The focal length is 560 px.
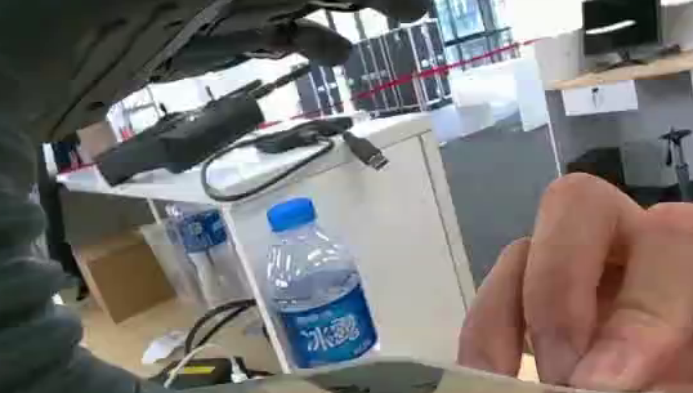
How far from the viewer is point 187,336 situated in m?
0.81

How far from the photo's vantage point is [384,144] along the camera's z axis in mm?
488

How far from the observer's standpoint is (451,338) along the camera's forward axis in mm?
549

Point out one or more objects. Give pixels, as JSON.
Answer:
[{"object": "pale card", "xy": [416, 384]}]

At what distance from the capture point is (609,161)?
8.958 ft
